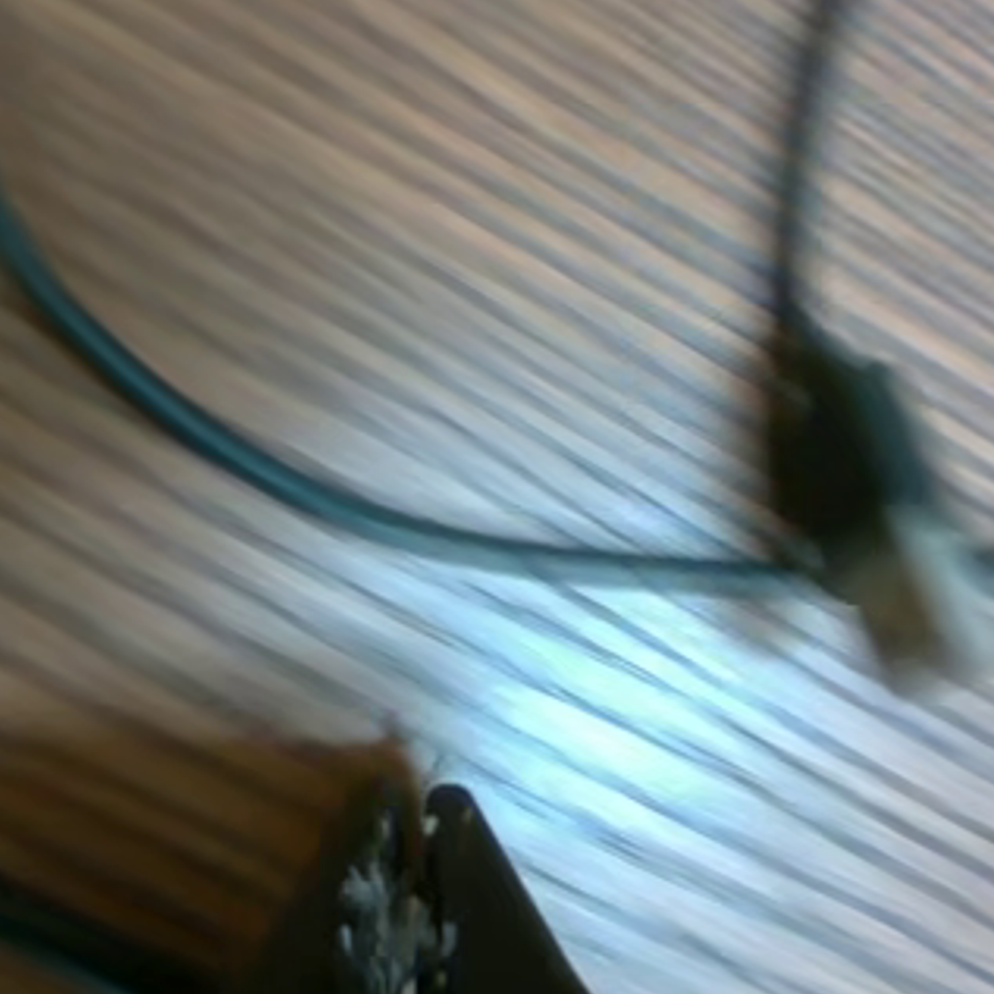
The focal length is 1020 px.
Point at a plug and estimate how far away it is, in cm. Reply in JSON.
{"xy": [863, 509], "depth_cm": 10.2}
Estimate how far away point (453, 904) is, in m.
0.07
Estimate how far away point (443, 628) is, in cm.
10.1
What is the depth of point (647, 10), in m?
0.11
